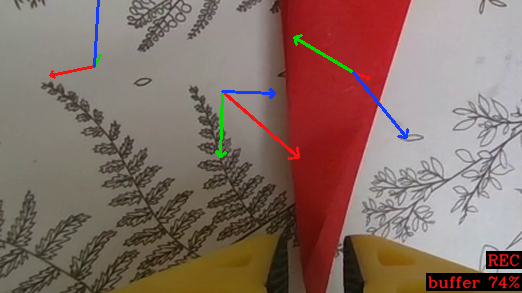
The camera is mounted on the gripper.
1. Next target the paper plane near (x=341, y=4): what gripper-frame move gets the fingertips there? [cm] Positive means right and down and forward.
+0.6, -3.9, +3.8
